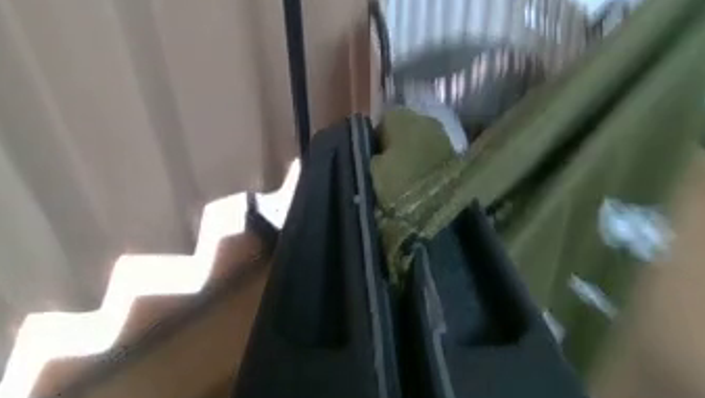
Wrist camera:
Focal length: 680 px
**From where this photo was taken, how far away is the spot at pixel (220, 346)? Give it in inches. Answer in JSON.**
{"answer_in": 44.9}

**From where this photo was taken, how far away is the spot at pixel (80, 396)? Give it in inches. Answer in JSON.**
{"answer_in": 42.4}

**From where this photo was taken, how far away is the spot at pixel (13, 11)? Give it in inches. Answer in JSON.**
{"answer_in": 31.9}

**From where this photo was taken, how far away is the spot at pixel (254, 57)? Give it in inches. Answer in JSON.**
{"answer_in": 43.3}

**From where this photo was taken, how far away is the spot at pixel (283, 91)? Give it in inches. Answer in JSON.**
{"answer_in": 46.6}

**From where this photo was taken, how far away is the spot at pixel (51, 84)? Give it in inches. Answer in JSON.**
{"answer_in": 35.2}

